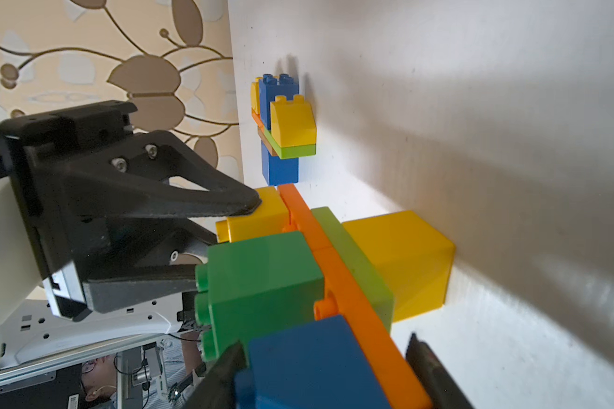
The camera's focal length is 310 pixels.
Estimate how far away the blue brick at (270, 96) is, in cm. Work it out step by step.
Real span ≈ 3.8 cm
Edges: (259, 111), (288, 75)
Apparent span = sqrt((288 - 259)^2 + (111 - 75)^2) = 46 px
Depth = focal length * real span / apparent span = 310 * 3.8 / 46 = 25.6 cm
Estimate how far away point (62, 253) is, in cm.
16.1
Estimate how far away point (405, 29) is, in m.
0.123
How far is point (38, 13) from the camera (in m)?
0.575
